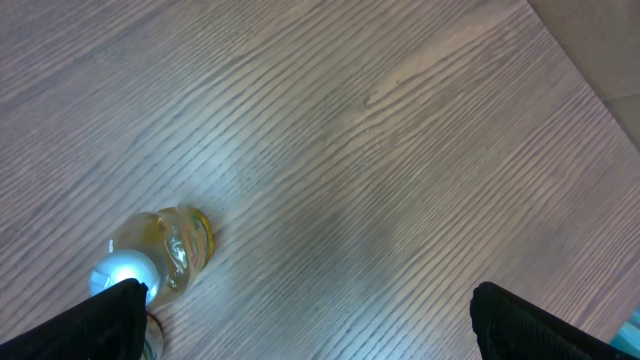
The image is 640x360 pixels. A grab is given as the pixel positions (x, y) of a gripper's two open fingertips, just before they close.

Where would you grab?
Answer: [[102, 225], [192, 298]]

